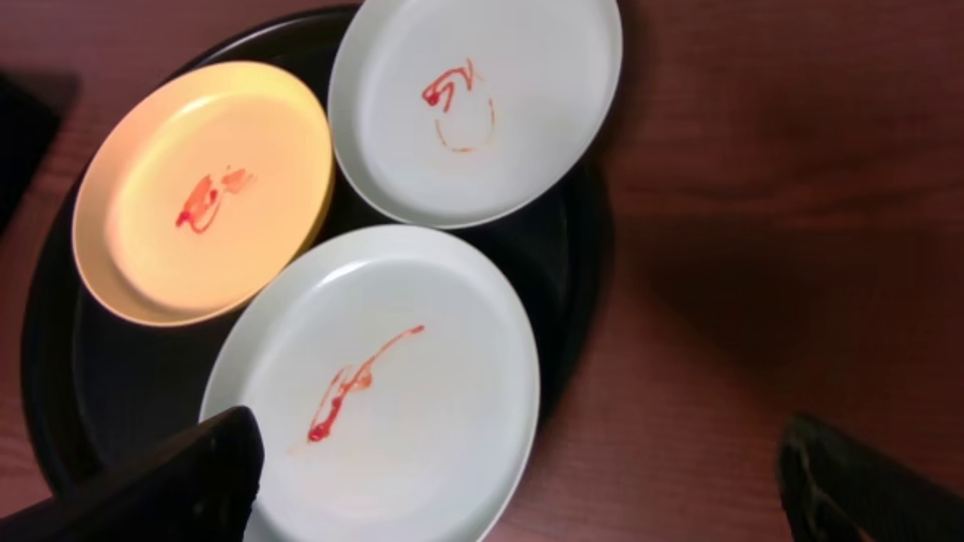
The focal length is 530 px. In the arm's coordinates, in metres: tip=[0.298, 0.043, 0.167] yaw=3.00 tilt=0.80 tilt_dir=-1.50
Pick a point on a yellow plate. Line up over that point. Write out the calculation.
Yellow plate: pixel (204, 195)
Going straight down, the gripper lands at: (589, 459)
Offset right in the image ≈ -0.246 m
Offset up in the image ≈ 0.163 m
Image right, in the arm's axes = (cos(yaw), sin(yaw)) = (cos(3.00), sin(3.00)) = (-0.990, 0.141)
Image up, in the arm's axes = (-sin(yaw), cos(yaw)) = (-0.141, -0.990)
Move = offset right × image right + offset up × image up = -0.246 × (-0.990, 0.141) + 0.163 × (-0.141, -0.990) = (0.221, -0.196) m
Goal = tip + move = (0.298, 0.043) + (0.221, -0.196) = (0.519, -0.153) m
Distance to move = √(0.221² + (-0.196)²) = 0.295 m
Lined up to begin with (within 0.02 m)? 0.295 ≥ 0.02, so no
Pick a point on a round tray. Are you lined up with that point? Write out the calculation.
Round tray: pixel (39, 399)
Going straight down, the gripper lands at: (589, 459)
Offset right in the image ≈ -0.326 m
Offset up in the image ≈ 0.031 m
Image right, in the arm's axes = (cos(yaw), sin(yaw)) = (cos(3.00), sin(3.00)) = (-0.990, 0.141)
Image up, in the arm's axes = (-sin(yaw), cos(yaw)) = (-0.141, -0.990)
Move = offset right × image right + offset up × image up = -0.326 × (-0.990, 0.141) + 0.031 × (-0.141, -0.990) = (0.318, -0.077) m
Goal = tip + move = (0.298, 0.043) + (0.318, -0.077) = (0.616, -0.034) m
Distance to move = √(0.318² + (-0.077)²) = 0.327 m
Lined up (within 0.02 m)? 0.327 ≥ 0.02, so no
